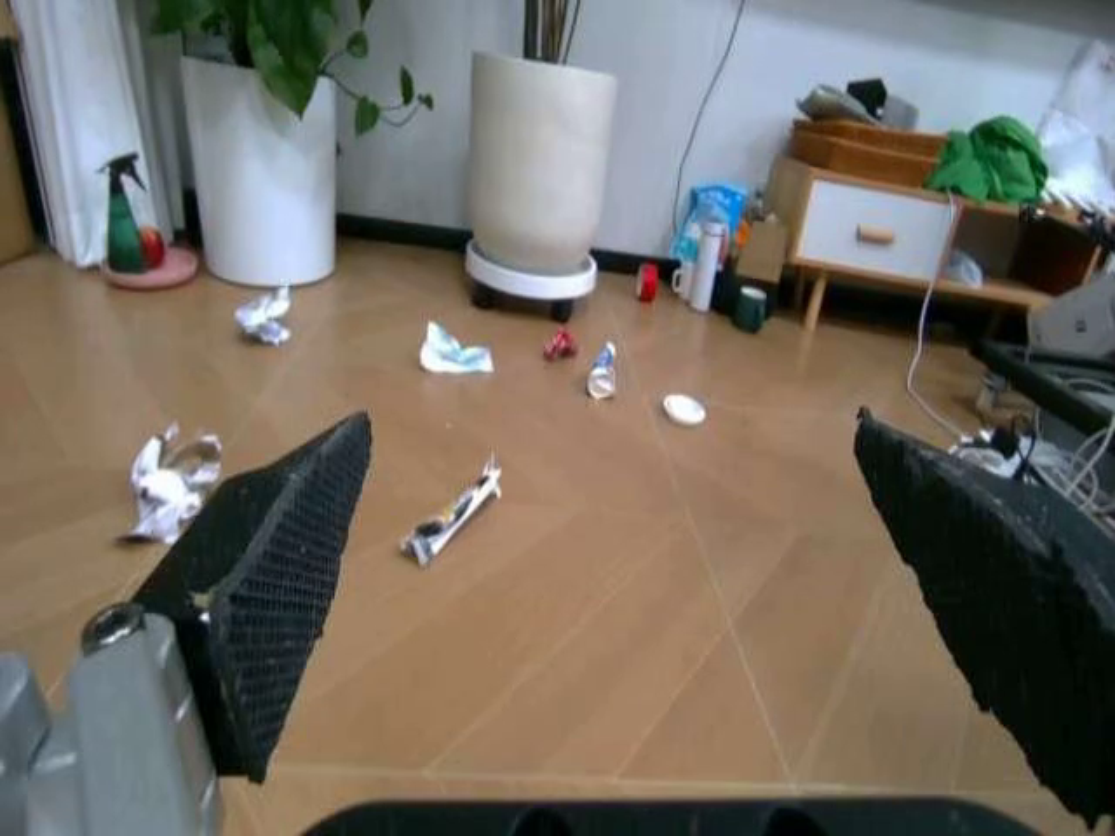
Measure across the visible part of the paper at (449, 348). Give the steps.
Actual size ~ 15.5 cm
Opposite edges: (422, 346), (490, 352)
Apparent size = sqrt((490 - 422)**2 + (352 - 346)**2) = 68 px
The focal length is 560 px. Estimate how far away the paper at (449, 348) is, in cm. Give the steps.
Depth = focal length * actual size / apparent size = 560 * 15.5 / 68 = 127.6 cm
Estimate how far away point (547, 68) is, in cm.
136.3
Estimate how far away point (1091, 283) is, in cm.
164.8
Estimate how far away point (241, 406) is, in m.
1.05
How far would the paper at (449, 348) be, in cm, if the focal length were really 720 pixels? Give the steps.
Depth = focal length * actual size / apparent size = 720 * 15.5 / 68 = 164.1 cm
